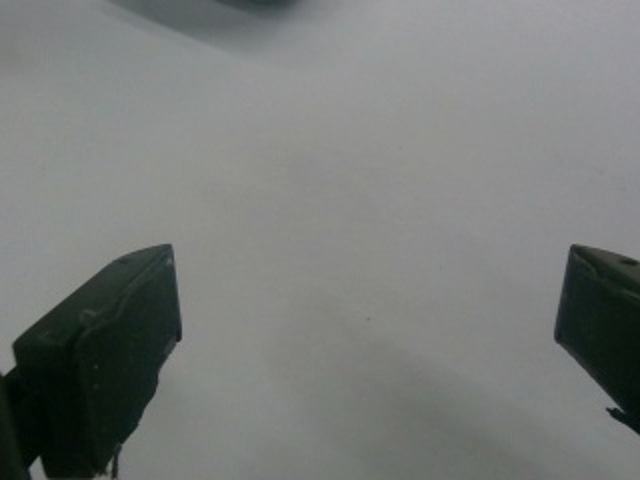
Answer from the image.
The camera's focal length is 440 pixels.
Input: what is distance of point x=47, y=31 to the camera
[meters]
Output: Around 0.212 meters.
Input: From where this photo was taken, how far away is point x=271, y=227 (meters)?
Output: I'd estimate 0.158 meters.
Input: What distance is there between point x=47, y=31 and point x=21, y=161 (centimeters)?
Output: Just about 8.6 centimeters.
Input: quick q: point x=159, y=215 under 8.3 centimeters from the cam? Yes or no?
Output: no
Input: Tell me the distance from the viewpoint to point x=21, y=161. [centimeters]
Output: Depth: 16.8 centimeters.
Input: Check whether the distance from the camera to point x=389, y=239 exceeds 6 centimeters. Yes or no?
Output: yes
